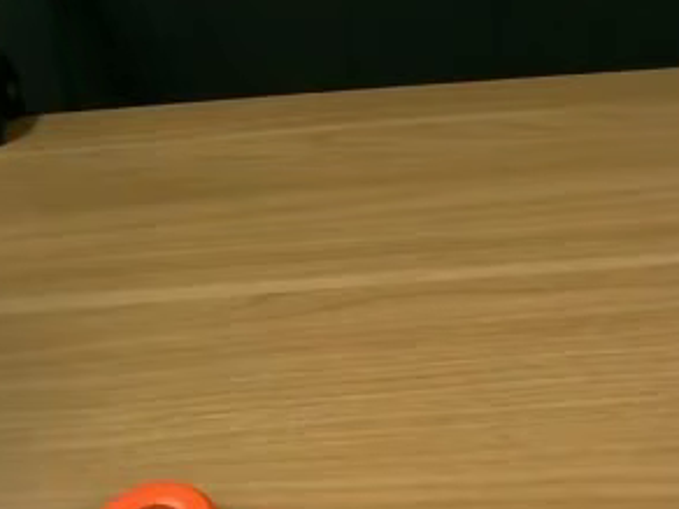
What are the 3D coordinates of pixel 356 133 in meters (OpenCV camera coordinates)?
(0.010, -0.072, 0.558)

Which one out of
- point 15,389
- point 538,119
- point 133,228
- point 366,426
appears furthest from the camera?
point 538,119

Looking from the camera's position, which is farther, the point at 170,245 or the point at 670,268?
the point at 170,245

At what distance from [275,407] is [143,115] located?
1.050 feet

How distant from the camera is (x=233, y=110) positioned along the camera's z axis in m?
0.604

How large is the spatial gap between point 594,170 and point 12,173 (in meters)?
0.336

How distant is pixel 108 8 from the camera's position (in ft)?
2.274

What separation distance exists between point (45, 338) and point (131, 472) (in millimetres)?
104

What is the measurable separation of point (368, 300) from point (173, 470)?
0.412 feet

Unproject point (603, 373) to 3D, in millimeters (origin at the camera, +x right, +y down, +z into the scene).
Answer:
(103, 46, 350)

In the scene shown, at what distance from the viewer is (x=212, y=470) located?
0.317m

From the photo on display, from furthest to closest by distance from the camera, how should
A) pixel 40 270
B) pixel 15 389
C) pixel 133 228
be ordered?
pixel 133 228 → pixel 40 270 → pixel 15 389

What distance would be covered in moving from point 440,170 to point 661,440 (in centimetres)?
23.1

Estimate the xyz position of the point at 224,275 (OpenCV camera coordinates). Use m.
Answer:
(-0.054, 0.010, 0.429)

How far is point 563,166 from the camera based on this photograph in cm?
50.3

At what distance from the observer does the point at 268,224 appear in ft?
1.540

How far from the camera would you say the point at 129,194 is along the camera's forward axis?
0.509 meters

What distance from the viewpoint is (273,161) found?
1.749 ft

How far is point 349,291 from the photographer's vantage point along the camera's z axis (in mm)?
410

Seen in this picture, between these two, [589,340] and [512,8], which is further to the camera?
[512,8]

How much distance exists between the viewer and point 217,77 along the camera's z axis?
0.714m

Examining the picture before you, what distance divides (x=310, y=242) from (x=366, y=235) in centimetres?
2.8
